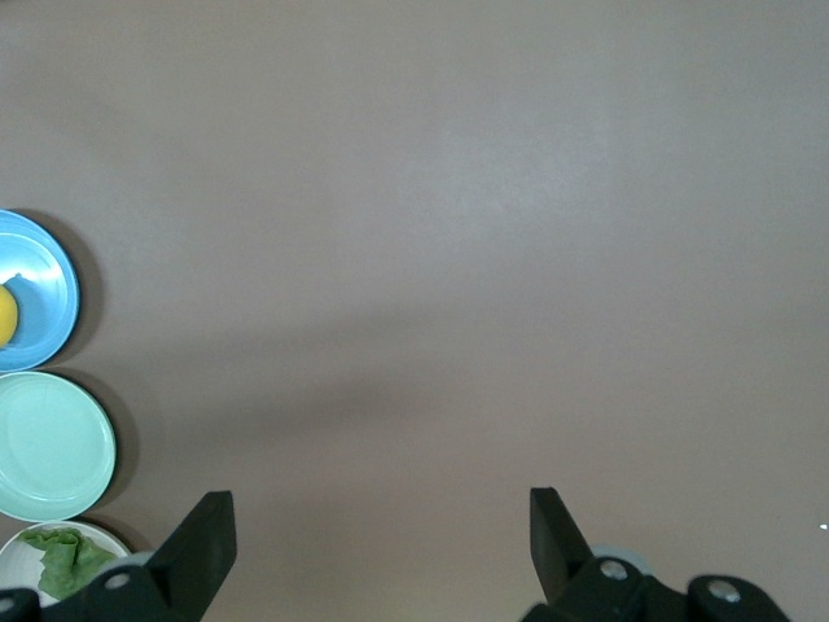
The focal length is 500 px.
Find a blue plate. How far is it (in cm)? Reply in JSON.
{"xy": [35, 268], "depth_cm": 60.9}
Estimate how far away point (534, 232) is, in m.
0.596
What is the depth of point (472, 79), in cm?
57.3
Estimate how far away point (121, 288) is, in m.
0.619
